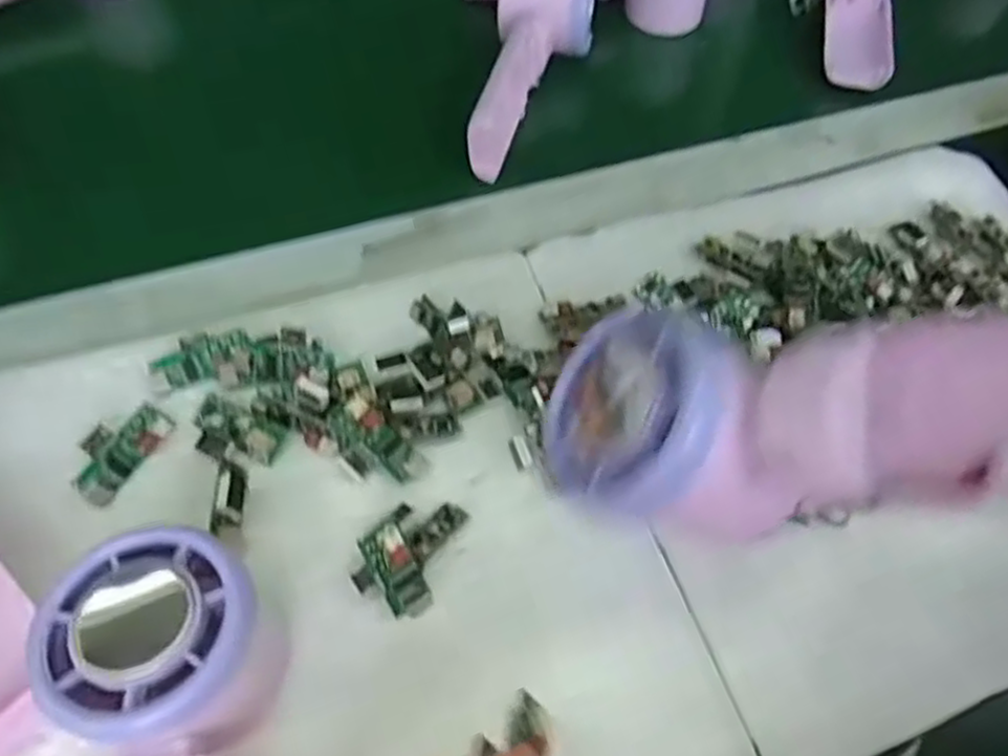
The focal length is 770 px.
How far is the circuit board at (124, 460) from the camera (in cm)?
28.6
